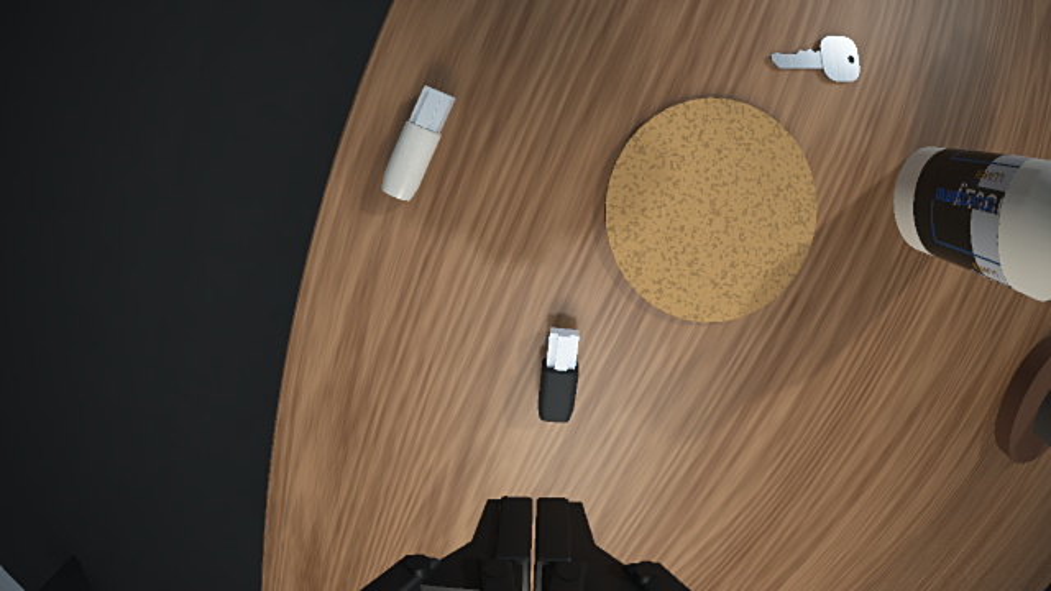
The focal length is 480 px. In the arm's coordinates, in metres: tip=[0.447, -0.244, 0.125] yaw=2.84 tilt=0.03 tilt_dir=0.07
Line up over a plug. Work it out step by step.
Plug: at (559, 376)
Spot straight below the gripper: (546, 350)
Gap right in the picture ≈ 0.006 m
Gap up in the picture ≈ -0.005 m
Picture right, in the arm's axes = (cos(yaw), sin(yaw)) = (cos(2.84), sin(2.84)) = (-0.955, 0.297)
Picture up, in the arm's axes = (-sin(yaw), cos(yaw)) = (-0.297, -0.955)
Move = gap right × picture right + gap up × picture up = 0.006 × (-0.955, 0.297) + (-0.005) × (-0.297, -0.955) = (-0.004, 0.007) m
Goal = tip + move = (0.447, -0.244) + (-0.004, 0.007) = (0.443, -0.237) m
Length of the move = √((-0.004)² + 0.007²) = 0.008 m
Lined up to begin with (within 0.02 m)? 0.008 < 0.02, so yes
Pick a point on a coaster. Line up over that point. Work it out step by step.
Coaster: at (710, 209)
Spot straight below the gripper: (546, 350)
Gap right in the picture ≈ 0.063 m
Gap up in the picture ≈ 0.064 m
Picture right, in the arm's axes = (cos(yaw), sin(yaw)) = (cos(2.84), sin(2.84)) = (-0.955, 0.297)
Picture up, in the arm's axes = (-sin(yaw), cos(yaw)) = (-0.297, -0.955)
Move = gap right × picture right + gap up × picture up = 0.063 × (-0.955, 0.297) + 0.064 × (-0.297, -0.955) = (-0.079, -0.042) m
Goal = tip + move = (0.447, -0.244) + (-0.079, -0.042) = (0.368, -0.286) m
Length of the move = √((-0.079)² + (-0.042)²) = 0.089 m
Lined up to begin with (within 0.02 m)? 0.089 ≥ 0.02, so no
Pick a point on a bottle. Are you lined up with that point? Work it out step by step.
Bottle: at (979, 214)
Spot straight below the gripper: (546, 350)
Gap right in the picture ≈ 0.158 m
Gap up in the picture ≈ 0.079 m
Picture right, in the arm's axes = (cos(yaw), sin(yaw)) = (cos(2.84), sin(2.84)) = (-0.955, 0.297)
Picture up, in the arm's axes = (-sin(yaw), cos(yaw)) = (-0.297, -0.955)
Move = gap right × picture right + gap up × picture up = 0.158 × (-0.955, 0.297) + 0.079 × (-0.297, -0.955) = (-0.174, -0.029) m
Goal = tip + move = (0.447, -0.244) + (-0.174, -0.029) = (0.273, -0.273) m
Length of the move = √((-0.174)² + (-0.029)²) = 0.176 m
Lined up (within 0.02 m)? 0.176 ≥ 0.02, so no
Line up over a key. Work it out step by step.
Key: at (825, 59)
Spot straight below the gripper: (546, 350)
Gap right in the picture ≈ 0.113 m
Gap up in the picture ≈ 0.132 m
Picture right, in the arm's axes = (cos(yaw), sin(yaw)) = (cos(2.84), sin(2.84)) = (-0.955, 0.297)
Picture up, in the arm's axes = (-sin(yaw), cos(yaw)) = (-0.297, -0.955)
Move = gap right × picture right + gap up × picture up = 0.113 × (-0.955, 0.297) + 0.132 × (-0.297, -0.955) = (-0.147, -0.092) m
Goal = tip + move = (0.447, -0.244) + (-0.147, -0.092) = (0.300, -0.336) m
Length of the move = √((-0.147)² + (-0.092)²) = 0.173 m
Lined up to begin with (within 0.02 m)? 0.173 ≥ 0.02, so no
